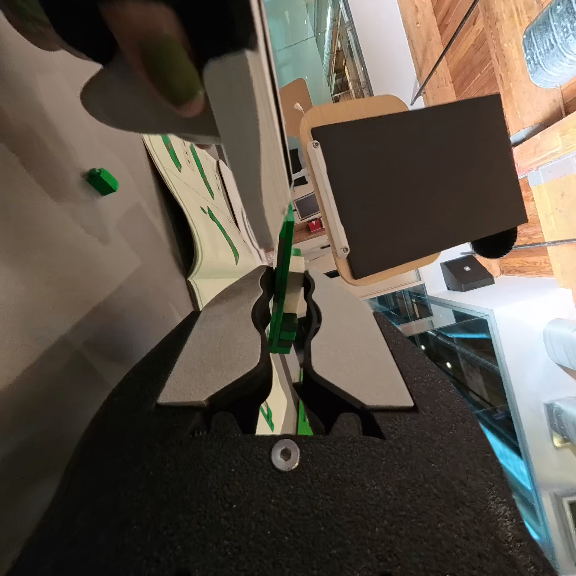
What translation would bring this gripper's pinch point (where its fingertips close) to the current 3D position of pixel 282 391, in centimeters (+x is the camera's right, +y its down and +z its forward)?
(-0.9, 16.7, 22.2)

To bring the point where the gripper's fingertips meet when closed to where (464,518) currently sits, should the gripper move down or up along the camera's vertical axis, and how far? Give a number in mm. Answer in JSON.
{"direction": "down", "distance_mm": 49}

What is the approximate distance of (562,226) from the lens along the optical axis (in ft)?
7.685

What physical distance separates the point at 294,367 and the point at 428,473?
511 millimetres

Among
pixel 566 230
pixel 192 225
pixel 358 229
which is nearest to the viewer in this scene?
pixel 192 225

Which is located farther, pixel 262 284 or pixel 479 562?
pixel 262 284

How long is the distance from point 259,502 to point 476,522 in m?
0.037

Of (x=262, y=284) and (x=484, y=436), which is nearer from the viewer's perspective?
(x=484, y=436)

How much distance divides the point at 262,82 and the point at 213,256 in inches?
6.44

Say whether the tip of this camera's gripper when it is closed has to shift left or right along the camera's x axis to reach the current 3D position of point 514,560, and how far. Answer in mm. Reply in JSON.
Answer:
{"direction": "right", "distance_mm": 37}

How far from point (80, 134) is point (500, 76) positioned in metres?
3.708

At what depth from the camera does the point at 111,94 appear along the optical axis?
0.074 m

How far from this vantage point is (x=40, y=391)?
7.8 centimetres

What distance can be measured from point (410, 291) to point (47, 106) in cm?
448.3

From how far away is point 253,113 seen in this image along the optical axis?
0.214ft

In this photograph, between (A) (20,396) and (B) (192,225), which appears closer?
(A) (20,396)

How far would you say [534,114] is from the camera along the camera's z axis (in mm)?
2287

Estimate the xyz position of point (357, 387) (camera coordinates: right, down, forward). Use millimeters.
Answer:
(19, 27, 67)

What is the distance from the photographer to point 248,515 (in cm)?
4.2

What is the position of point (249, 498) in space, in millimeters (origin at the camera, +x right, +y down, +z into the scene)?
(-7, 38, 43)

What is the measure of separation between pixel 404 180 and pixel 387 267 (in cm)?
17.3

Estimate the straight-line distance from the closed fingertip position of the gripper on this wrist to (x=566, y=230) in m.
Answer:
3.519

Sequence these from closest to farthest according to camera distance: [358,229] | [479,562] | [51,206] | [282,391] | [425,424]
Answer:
[479,562]
[425,424]
[51,206]
[282,391]
[358,229]

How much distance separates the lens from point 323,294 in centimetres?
10.4

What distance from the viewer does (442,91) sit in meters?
3.453

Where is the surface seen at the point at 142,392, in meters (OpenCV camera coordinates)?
(-0.039, 0.028, 0.065)

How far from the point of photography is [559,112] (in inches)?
88.80
